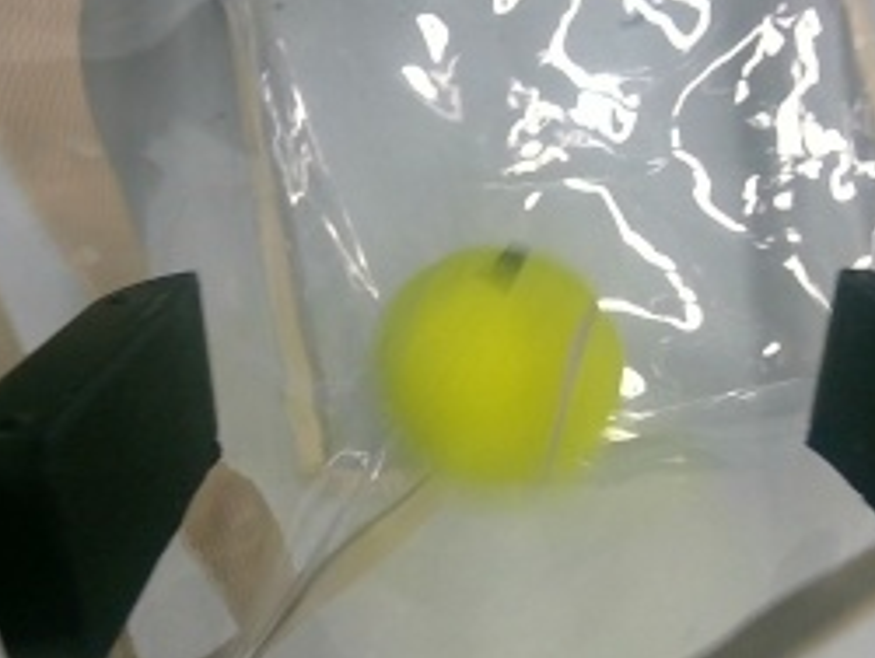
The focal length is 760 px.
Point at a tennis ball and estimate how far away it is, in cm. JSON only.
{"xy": [502, 365], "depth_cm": 27.7}
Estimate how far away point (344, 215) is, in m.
0.301
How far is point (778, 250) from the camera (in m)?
0.302
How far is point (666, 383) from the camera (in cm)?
29.8
